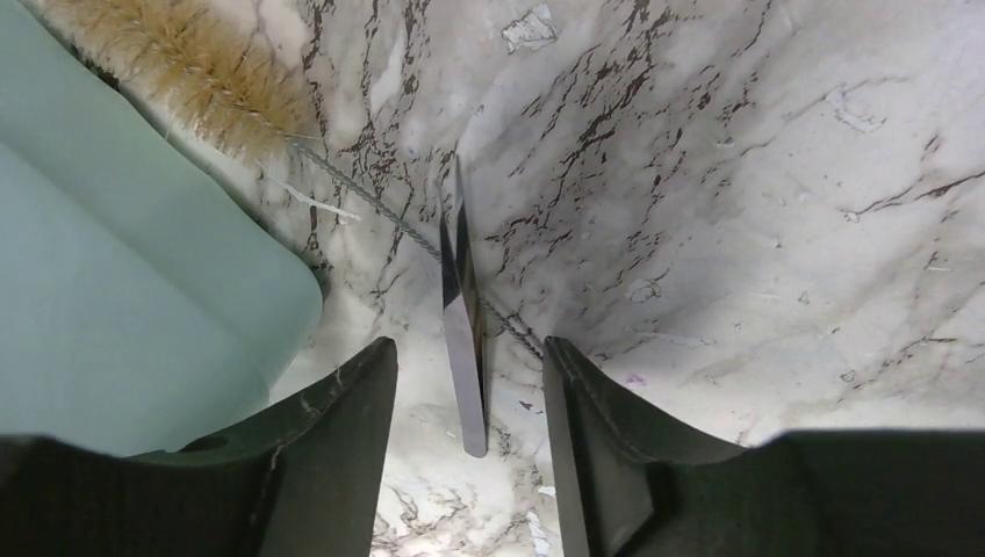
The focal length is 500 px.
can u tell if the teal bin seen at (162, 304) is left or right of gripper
Left
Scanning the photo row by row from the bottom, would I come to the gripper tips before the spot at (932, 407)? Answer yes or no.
No
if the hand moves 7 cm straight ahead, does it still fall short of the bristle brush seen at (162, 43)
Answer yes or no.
No
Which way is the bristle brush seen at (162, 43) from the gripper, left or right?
Left
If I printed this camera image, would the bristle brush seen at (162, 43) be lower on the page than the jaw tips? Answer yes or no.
No
